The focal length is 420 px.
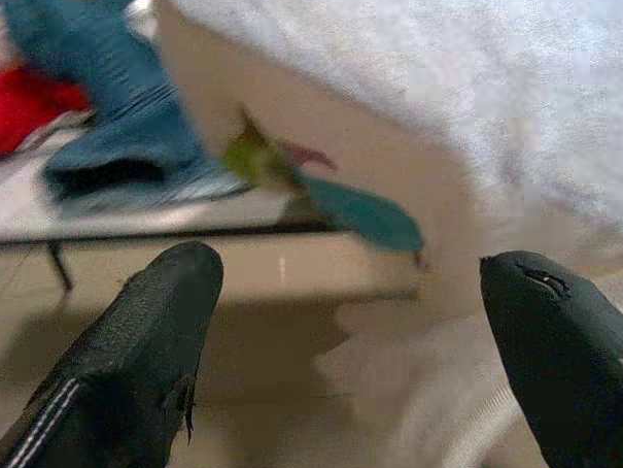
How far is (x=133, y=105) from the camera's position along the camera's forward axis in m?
0.41

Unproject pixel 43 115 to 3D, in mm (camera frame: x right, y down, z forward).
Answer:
(-287, -126, 446)

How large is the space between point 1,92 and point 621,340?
0.54 metres

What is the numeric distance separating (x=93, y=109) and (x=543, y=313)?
0.47m

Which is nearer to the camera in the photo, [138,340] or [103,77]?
[138,340]

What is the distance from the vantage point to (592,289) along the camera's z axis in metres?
0.07

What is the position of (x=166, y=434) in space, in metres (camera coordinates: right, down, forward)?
(-0.024, 0.033, 0.068)

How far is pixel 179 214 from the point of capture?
0.37m

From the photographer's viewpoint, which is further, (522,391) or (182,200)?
(182,200)

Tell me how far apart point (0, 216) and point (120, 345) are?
38.7cm

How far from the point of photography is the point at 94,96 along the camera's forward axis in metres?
0.41

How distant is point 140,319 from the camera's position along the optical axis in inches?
2.56

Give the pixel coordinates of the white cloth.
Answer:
[476, 99]

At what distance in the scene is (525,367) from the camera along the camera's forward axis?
0.08 meters

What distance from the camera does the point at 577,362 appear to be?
6.6 centimetres

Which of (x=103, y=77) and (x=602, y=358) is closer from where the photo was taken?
(x=602, y=358)

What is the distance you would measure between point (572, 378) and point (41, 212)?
40.6cm

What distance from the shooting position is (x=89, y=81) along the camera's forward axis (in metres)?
0.41
